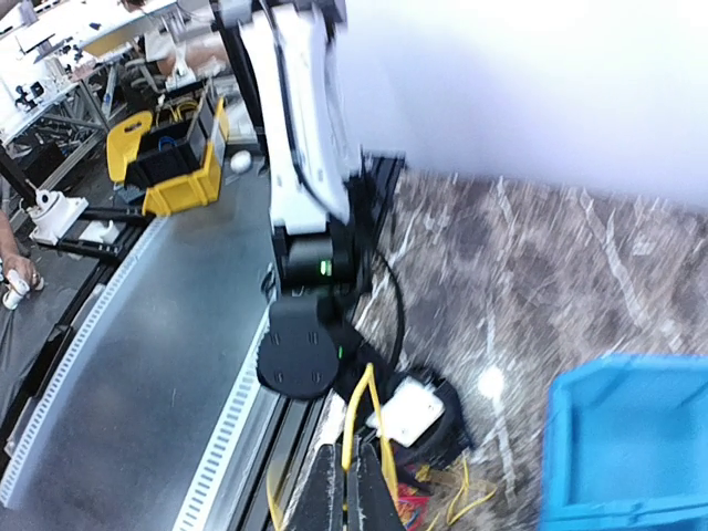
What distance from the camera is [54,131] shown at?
2560mm

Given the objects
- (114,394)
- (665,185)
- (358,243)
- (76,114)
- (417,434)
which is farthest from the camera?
(76,114)

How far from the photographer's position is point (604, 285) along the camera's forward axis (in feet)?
1.541

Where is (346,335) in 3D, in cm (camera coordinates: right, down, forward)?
(0.3, 5.4, 29.2)

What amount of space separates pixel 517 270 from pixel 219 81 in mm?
1081

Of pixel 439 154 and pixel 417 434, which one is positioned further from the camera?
pixel 439 154

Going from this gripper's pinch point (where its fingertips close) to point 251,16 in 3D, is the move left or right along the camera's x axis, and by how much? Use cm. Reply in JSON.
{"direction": "left", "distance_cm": 7.1}

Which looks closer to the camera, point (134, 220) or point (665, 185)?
point (665, 185)

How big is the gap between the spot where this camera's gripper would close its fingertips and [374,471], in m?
0.020

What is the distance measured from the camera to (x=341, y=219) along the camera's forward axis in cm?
30.5

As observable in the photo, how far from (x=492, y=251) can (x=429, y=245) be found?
9.9cm

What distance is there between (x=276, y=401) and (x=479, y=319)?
0.286 meters

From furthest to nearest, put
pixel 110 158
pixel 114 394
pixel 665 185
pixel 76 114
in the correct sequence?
pixel 76 114 > pixel 110 158 > pixel 665 185 > pixel 114 394

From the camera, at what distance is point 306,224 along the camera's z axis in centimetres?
30.6

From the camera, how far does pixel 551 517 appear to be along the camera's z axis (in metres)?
0.262

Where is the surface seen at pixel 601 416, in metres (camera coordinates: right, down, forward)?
(0.306, 0.178, 0.354)

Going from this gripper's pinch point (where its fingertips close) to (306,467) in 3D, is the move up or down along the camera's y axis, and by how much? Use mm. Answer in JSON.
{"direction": "down", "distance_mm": 179}

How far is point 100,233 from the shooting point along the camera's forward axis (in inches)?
29.34

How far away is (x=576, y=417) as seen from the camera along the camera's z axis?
1.188ft

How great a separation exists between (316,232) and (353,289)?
0.057m

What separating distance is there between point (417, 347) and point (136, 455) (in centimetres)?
41.2

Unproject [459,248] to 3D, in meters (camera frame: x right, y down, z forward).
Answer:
(0.178, -0.028, 0.565)

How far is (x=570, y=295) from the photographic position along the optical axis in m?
0.473

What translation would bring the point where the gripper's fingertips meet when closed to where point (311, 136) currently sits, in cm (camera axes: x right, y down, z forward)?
(-2.5, -15.1, 18.5)

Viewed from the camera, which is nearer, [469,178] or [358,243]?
[358,243]

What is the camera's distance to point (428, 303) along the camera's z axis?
51.2 cm

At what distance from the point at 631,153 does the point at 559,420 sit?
533 mm
